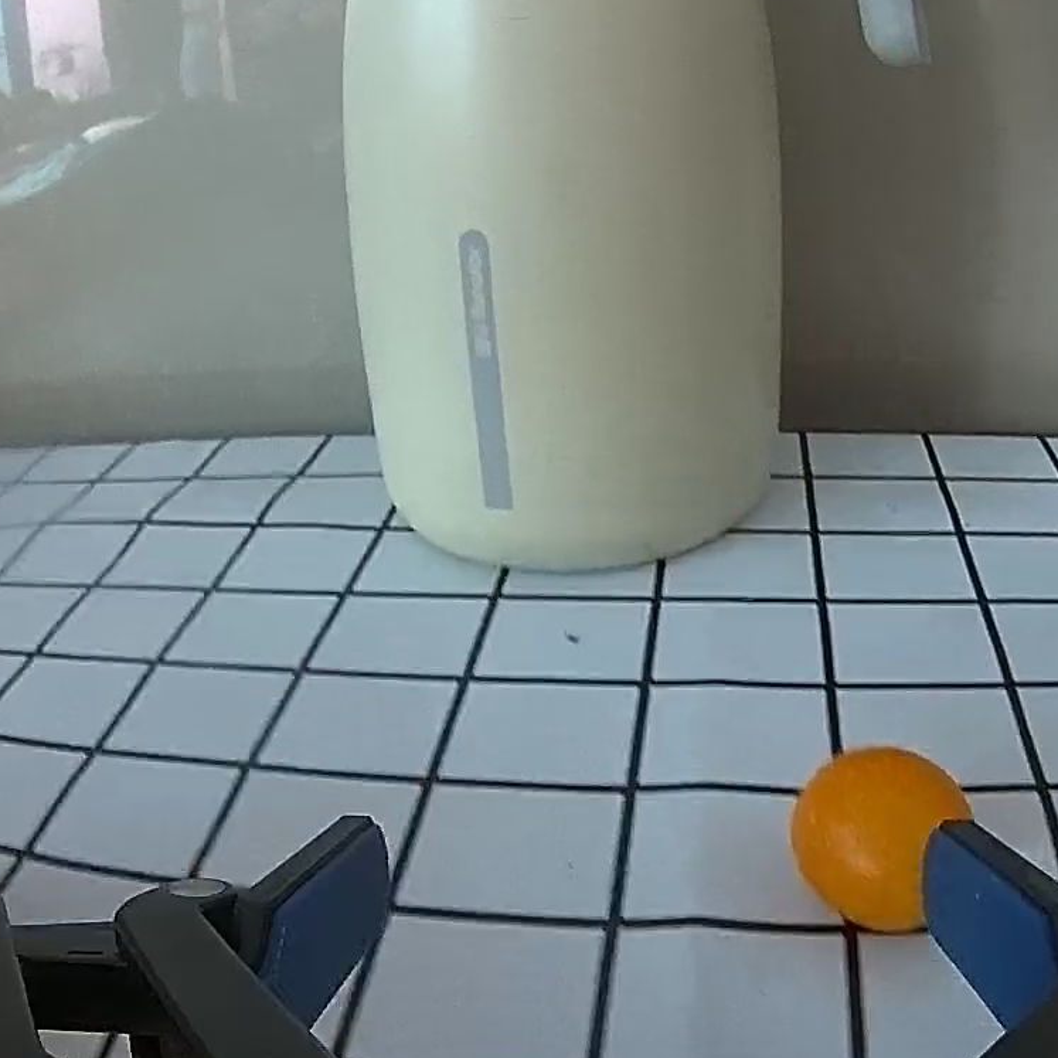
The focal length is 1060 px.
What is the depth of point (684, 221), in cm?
27.4
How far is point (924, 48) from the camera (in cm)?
25.1
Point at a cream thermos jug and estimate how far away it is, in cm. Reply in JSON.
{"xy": [558, 78], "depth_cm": 24.6}
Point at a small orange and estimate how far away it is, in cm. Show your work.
Location: (866, 819)
Edge pixels: (838, 910), (908, 751)
Size in the image = √((908 − 838)² + (910 − 751)²) = 174 px
Physical size ≈ 3.3 cm
Depth = focal length × physical size ÷ size in the image = 1060 × 3.3 ÷ 174 = 20.1 cm
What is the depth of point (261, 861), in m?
0.22
